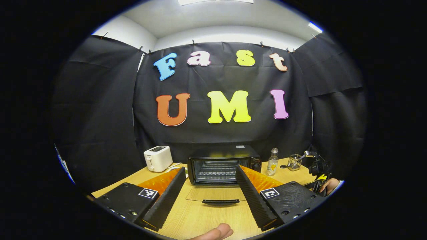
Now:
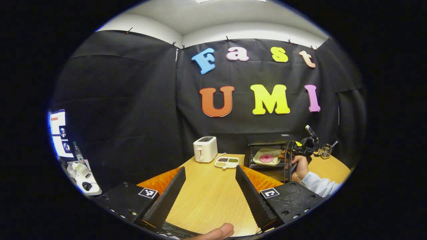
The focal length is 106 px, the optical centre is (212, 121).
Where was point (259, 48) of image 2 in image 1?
[224, 51]
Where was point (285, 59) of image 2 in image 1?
[251, 63]
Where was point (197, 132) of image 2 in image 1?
[153, 140]
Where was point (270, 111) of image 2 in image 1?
[227, 119]
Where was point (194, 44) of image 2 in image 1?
[161, 48]
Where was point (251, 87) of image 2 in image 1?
[208, 94]
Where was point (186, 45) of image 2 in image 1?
[153, 49]
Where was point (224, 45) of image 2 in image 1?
[188, 49]
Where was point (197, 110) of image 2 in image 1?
[153, 118]
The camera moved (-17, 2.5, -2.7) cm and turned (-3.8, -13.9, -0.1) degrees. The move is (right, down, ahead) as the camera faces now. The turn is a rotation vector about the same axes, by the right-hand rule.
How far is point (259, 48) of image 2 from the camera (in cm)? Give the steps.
In image 1: (224, 51)
Lens distortion: too large to triangulate
Depth ≈ 78.8 cm
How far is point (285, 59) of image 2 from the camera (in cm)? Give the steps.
In image 1: (251, 63)
Lens distortion: too large to triangulate
Depth ≈ 73.5 cm
